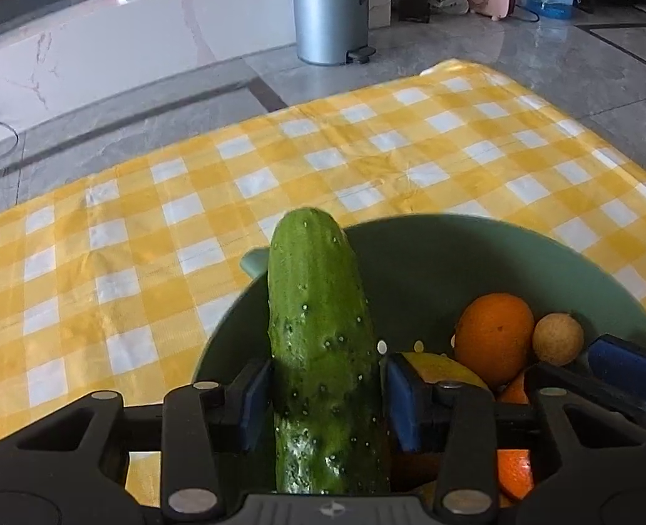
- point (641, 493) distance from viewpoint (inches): 2.1
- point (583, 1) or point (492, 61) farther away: point (583, 1)
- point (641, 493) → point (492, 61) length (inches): 66.7
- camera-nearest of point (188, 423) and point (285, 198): point (188, 423)
